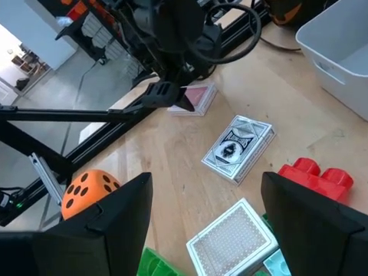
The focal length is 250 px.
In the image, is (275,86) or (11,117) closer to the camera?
(275,86)

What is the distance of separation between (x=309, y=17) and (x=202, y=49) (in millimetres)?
189

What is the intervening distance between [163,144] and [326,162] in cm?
28.4

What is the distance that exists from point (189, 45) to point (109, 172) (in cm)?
34.7

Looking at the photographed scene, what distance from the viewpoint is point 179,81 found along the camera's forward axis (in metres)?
0.388

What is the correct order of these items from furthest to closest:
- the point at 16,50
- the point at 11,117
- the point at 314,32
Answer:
1. the point at 16,50
2. the point at 11,117
3. the point at 314,32

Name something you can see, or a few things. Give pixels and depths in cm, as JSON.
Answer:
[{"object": "red brick", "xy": [317, 176], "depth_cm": 24.1}, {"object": "white card pack", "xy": [238, 148], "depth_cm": 33.5}]

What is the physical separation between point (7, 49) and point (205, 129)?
17.590 ft

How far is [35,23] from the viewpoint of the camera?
439.2 cm

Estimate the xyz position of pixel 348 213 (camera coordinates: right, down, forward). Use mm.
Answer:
(45, 21, 67)

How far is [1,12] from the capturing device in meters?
4.158

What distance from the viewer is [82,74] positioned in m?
4.168

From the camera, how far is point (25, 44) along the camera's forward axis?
4.489 m

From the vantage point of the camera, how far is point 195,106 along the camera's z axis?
1.505ft

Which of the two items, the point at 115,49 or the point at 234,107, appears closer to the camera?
the point at 234,107

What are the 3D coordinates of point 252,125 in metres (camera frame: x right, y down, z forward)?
(0.094, -0.018, 0.344)

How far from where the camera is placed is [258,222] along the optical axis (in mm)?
259

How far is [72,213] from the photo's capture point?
0.375 m
